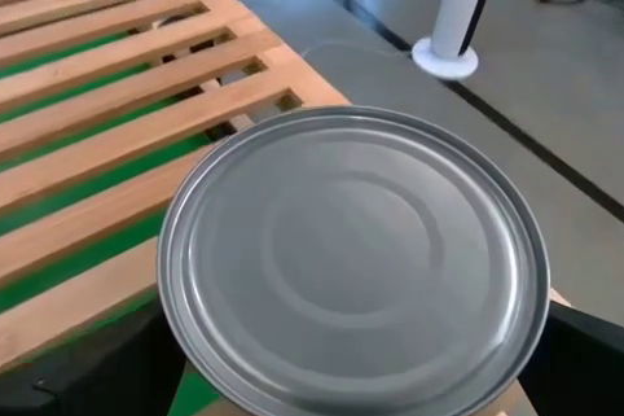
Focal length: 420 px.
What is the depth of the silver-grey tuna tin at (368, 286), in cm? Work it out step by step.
Real size ≈ 8.0 cm
Edge pixels: (159, 286), (549, 286)
Apparent size = 549 - 159 = 390 px
Depth = focal length × real size / apparent size = 420 × 8.0 / 390 = 8.6 cm
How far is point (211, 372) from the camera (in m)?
0.08
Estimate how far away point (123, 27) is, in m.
0.20
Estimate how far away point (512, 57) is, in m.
1.94
